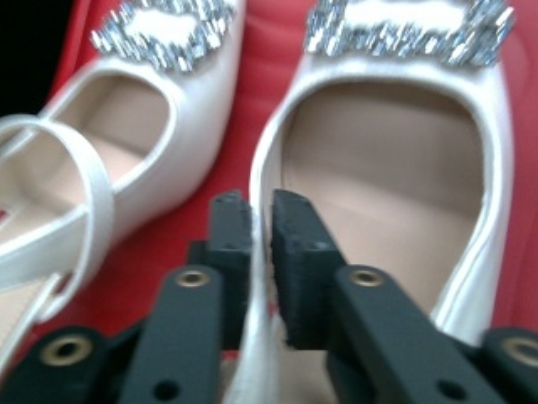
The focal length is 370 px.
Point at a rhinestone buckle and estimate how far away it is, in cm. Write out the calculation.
Location: (464, 46)
Edges: (306, 33), (506, 33)
Apparent span = 506 − 306 = 200 px
Physical span ≈ 5.9 cm
Distance from the camera = focal length × physical span ÷ apparent span = 370 × 5.9 ÷ 200 = 10.9 cm
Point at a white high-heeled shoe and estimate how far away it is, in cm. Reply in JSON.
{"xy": [133, 120], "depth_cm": 17.2}
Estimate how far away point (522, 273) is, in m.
0.120
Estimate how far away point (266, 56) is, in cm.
17.1
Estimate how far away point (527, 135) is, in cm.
12.7
